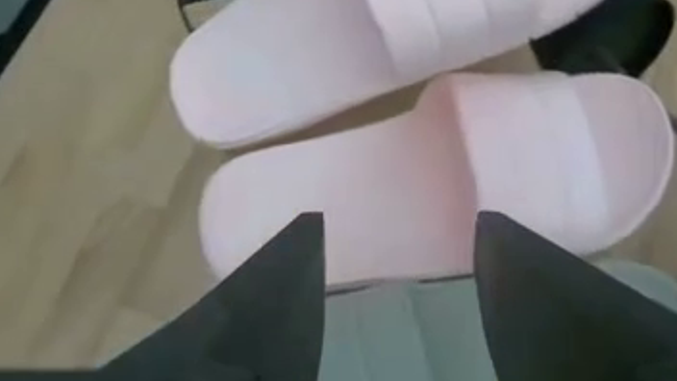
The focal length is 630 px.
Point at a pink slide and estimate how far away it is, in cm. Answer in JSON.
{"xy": [539, 147], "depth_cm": 29.4}
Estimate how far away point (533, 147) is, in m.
0.29
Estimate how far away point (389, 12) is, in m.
0.28
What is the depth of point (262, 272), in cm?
8.0
